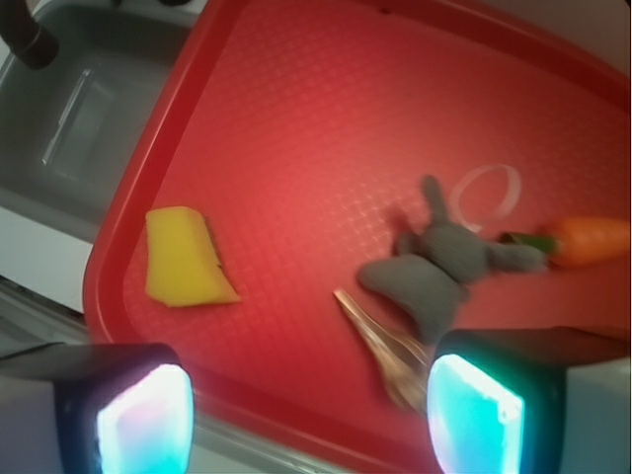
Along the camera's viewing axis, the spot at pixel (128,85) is 22.7 cm out.
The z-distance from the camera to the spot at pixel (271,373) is 19.5 cm.
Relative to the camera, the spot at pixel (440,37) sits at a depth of 22.2 cm.
